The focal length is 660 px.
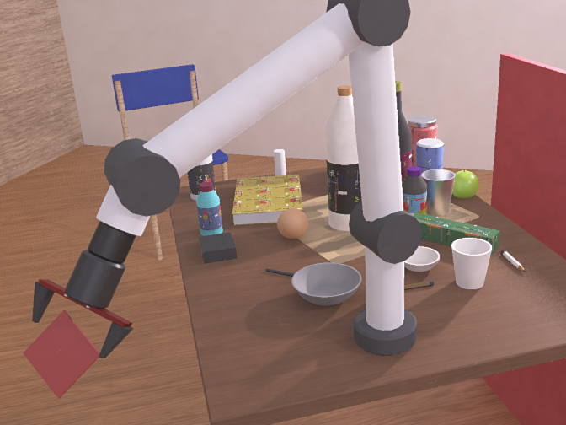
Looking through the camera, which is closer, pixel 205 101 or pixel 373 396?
pixel 205 101

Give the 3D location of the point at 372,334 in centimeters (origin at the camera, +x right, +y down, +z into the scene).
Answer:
(14.0, 19.0, 102.7)

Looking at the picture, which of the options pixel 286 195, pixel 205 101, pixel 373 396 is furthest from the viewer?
pixel 286 195

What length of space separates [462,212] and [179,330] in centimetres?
153.4

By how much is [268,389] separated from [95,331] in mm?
1930

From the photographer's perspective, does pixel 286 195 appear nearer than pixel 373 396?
No

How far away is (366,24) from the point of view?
82.2 cm

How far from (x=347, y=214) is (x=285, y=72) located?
65.5 cm

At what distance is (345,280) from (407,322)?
0.202 metres

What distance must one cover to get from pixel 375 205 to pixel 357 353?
9.86 inches

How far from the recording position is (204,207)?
57.31 inches

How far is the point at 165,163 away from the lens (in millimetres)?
817

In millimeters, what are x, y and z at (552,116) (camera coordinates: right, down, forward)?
(690, -245, 1664)

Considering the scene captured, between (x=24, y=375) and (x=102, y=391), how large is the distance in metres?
0.344

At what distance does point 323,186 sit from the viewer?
5.643ft

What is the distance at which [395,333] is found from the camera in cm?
102.4

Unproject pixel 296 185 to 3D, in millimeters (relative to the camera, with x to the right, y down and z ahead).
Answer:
(33, -69, 1664)

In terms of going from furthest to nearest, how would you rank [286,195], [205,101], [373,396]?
[286,195], [373,396], [205,101]

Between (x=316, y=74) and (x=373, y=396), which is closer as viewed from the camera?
(x=316, y=74)

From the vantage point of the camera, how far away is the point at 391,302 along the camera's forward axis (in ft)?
3.327

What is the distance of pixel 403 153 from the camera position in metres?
1.462

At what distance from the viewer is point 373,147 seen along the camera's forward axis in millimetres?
913

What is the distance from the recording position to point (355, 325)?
3.462 feet
